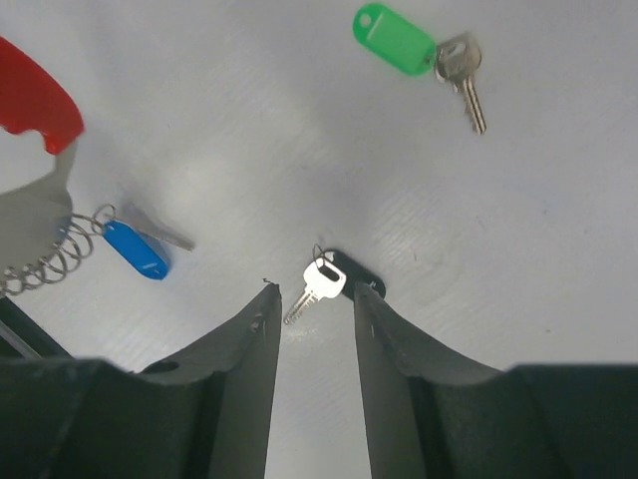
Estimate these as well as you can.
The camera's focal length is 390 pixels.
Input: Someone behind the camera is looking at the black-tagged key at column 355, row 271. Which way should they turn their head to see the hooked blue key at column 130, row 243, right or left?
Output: Left
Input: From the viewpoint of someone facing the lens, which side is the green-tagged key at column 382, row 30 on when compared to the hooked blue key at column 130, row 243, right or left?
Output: Left
